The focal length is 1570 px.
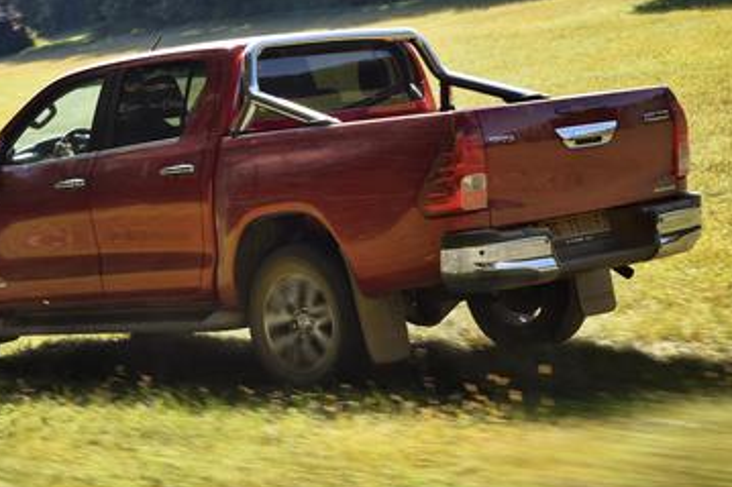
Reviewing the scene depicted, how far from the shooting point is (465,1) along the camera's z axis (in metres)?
64.0

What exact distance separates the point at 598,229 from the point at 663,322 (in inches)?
80.8

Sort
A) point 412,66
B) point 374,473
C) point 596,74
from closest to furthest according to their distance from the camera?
point 374,473, point 412,66, point 596,74

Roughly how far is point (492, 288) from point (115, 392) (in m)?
2.72

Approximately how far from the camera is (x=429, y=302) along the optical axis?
8.31m

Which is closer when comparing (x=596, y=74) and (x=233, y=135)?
(x=233, y=135)

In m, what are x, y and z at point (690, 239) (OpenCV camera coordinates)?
(1.73, -0.02, 8.39)

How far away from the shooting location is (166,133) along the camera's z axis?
359 inches

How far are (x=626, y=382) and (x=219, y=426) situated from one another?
2.23 metres

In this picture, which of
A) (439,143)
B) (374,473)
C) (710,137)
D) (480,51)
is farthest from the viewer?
(480,51)

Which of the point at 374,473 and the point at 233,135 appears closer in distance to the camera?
the point at 374,473

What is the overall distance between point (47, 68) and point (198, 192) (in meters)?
66.3

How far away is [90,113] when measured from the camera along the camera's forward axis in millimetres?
9674

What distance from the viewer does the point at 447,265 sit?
760 centimetres

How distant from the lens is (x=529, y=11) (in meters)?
51.6

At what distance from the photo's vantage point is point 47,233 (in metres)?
9.69

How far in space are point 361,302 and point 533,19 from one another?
134 feet

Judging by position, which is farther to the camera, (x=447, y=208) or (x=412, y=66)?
(x=412, y=66)

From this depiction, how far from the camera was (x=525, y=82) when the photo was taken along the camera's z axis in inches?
1196

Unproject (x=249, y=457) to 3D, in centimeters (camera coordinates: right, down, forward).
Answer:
(-50, 92, 681)

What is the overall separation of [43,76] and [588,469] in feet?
203

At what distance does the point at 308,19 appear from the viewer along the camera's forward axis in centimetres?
7084

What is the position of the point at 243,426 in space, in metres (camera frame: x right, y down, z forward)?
(-0.58, 0.87, 7.56)
